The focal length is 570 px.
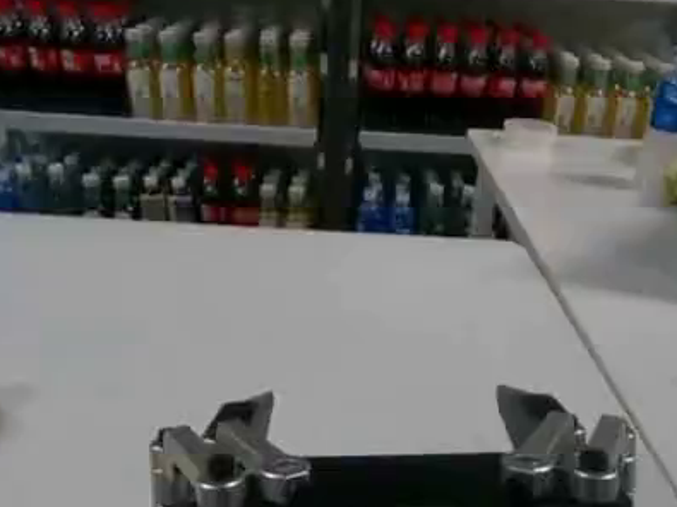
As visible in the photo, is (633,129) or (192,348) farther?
(633,129)

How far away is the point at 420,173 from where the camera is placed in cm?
153.2

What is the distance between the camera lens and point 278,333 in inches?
18.12

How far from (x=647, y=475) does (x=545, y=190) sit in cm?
57.5

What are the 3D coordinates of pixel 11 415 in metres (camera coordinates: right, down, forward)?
(-0.207, 0.103, 0.366)

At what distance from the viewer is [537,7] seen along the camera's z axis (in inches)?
59.39

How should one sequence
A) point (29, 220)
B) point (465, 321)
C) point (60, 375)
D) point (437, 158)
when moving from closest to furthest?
point (60, 375) < point (465, 321) < point (29, 220) < point (437, 158)

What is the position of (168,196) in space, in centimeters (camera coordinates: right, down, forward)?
(-41.5, -13.9, 143.6)

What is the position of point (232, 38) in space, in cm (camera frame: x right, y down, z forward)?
(-23.7, -48.2, 132.5)

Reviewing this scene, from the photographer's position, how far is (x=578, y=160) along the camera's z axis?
1007mm

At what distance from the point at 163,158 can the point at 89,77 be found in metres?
0.279

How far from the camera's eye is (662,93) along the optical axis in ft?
2.683

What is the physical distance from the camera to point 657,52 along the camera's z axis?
1563 millimetres

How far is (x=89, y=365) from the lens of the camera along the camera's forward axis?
0.415m

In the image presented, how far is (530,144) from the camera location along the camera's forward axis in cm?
104.2

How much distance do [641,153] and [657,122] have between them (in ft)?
0.165

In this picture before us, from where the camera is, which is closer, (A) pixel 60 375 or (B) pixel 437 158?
(A) pixel 60 375

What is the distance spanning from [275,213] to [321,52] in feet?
1.310

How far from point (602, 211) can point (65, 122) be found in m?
1.174

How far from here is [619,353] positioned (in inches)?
17.76

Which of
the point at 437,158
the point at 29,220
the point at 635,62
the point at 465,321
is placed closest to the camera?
the point at 465,321

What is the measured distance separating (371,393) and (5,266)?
0.375 m

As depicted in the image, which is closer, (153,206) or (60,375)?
(60,375)
